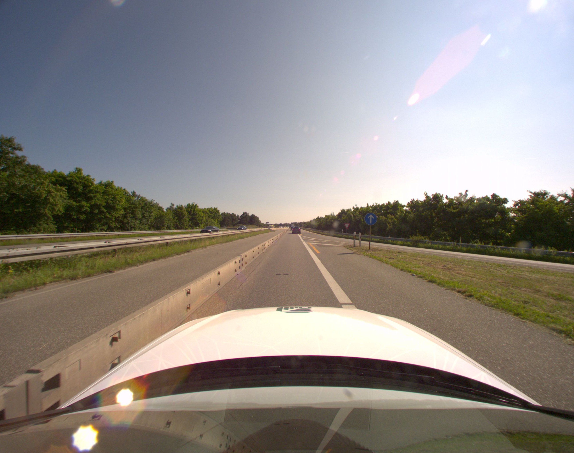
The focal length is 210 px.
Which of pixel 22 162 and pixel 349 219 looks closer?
pixel 22 162

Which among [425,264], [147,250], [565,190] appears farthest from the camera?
[565,190]

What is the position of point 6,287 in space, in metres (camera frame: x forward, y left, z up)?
(5.05, 6.69, -1.44)

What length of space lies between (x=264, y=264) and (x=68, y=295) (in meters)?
5.43

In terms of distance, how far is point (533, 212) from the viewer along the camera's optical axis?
58.1 ft

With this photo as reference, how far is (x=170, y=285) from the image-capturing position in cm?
565

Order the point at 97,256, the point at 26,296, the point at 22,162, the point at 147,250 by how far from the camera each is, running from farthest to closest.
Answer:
1. the point at 22,162
2. the point at 147,250
3. the point at 97,256
4. the point at 26,296

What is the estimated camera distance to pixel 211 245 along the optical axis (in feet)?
56.3

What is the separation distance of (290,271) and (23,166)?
28870mm

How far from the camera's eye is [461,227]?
22.8m

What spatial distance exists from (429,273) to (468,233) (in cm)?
2119

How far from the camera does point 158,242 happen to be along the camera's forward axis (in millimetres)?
12179

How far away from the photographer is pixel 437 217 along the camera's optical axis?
25912 mm

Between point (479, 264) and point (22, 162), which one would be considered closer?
point (479, 264)

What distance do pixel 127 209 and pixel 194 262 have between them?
33.1m

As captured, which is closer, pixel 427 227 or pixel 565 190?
pixel 565 190

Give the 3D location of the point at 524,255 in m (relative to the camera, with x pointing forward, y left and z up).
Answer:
(13.84, -15.04, -1.92)

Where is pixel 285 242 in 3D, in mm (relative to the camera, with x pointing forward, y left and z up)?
(19273, 540, -1581)

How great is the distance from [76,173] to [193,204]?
115 feet

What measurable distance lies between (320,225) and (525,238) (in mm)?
59756

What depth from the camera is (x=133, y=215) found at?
34680 mm

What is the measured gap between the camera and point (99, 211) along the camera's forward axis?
2802 cm

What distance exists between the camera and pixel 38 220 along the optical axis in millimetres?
22109
